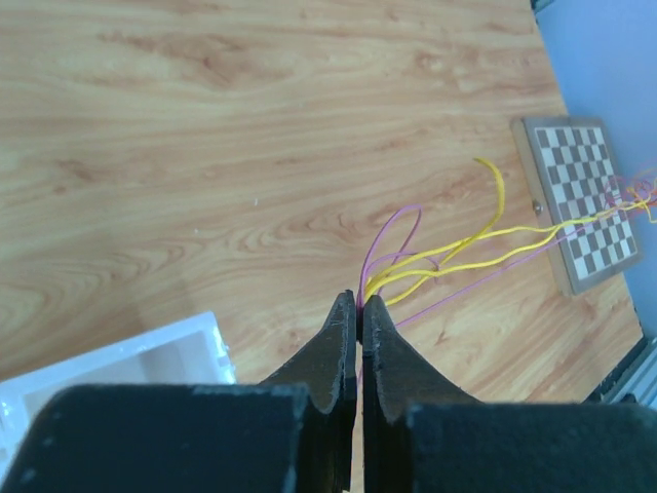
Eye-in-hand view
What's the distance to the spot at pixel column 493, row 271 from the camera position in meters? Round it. 0.59 m.
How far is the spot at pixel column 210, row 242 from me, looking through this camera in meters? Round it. The depth is 0.40 m.
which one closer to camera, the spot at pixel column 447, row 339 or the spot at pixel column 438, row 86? the spot at pixel column 447, row 339
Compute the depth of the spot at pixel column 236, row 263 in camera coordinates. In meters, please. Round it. Roughly 0.40 m from the viewpoint.
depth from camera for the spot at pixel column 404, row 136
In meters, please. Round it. Roughly 0.56 m.
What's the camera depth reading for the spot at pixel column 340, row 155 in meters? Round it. Estimated at 0.49 m.
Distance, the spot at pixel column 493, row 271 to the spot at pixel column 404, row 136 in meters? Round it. Approximately 0.22 m.
